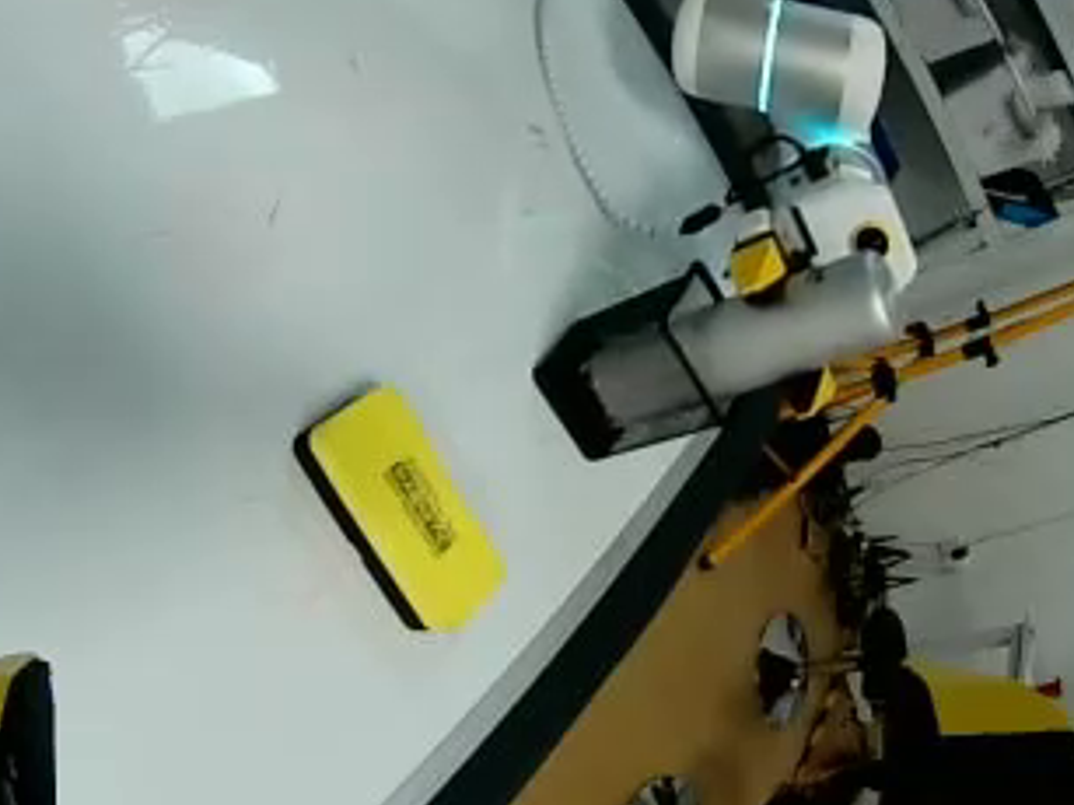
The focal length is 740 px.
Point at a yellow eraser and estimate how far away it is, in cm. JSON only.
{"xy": [369, 460], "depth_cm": 31.2}
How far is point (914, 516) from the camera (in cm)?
243.8
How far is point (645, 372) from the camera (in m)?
0.394
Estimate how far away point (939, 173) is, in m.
1.923
